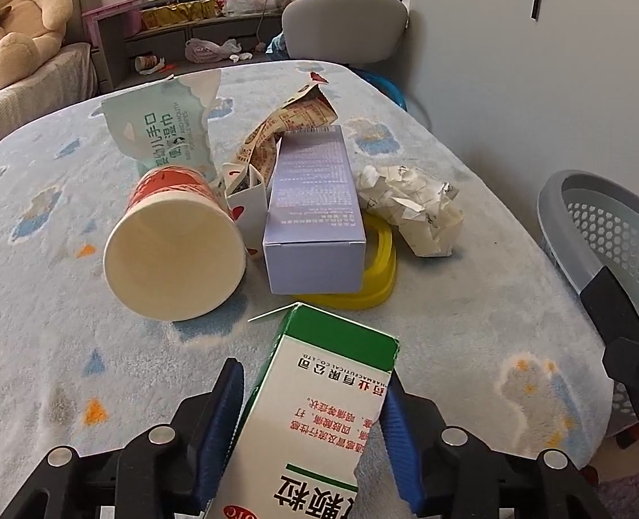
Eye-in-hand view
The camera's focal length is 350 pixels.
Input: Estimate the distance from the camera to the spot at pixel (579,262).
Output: 189 mm.
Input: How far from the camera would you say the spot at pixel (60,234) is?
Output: 233 mm.
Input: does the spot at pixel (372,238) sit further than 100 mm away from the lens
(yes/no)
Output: Yes.
